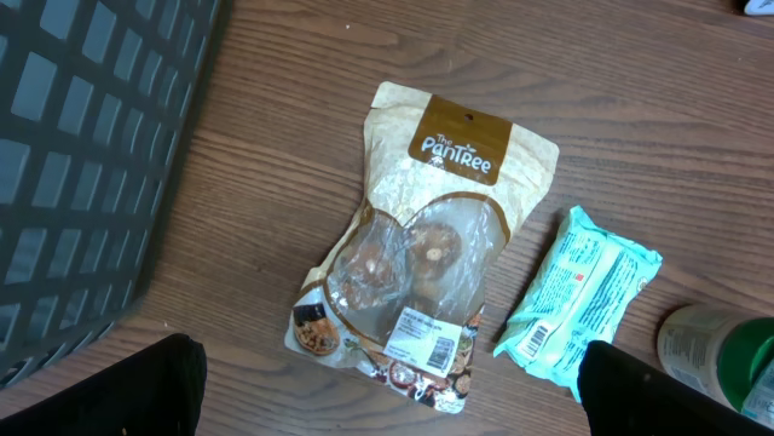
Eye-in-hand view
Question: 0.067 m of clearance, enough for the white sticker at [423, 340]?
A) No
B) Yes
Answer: B

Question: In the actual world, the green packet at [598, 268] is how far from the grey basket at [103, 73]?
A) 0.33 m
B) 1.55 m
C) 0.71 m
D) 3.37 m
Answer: A

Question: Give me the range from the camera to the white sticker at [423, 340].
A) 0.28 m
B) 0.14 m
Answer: A

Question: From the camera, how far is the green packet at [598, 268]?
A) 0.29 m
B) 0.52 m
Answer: A

